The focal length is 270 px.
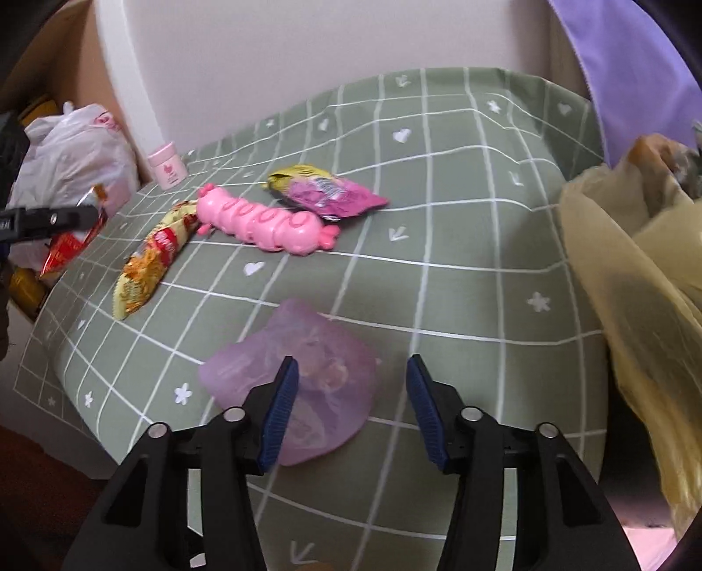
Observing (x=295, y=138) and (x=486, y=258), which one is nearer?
(x=486, y=258)

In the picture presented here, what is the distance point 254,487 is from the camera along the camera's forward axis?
9.8 centimetres

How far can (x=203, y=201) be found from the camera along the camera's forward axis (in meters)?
0.206

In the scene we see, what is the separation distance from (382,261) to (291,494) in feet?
0.472

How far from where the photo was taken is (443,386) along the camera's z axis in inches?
3.56

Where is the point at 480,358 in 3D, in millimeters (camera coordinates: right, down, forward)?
(66, 32, 124)

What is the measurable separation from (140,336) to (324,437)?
161 millimetres

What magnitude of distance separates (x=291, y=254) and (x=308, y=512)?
0.160 meters

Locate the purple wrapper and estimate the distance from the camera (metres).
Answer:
[333,399], 0.122 metres

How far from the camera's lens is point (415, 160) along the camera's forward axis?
198 mm

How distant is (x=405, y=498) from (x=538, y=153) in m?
0.259

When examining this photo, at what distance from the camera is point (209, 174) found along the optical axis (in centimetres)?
32.3

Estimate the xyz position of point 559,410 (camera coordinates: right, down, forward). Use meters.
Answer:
(0.099, 0.055, 0.092)

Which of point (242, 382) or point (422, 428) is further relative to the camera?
point (242, 382)

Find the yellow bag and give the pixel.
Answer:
(632, 281)

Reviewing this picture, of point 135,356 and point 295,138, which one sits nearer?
point 135,356

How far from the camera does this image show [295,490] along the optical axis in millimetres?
96

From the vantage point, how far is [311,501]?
3.65 inches

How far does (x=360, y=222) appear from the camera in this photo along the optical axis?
202mm
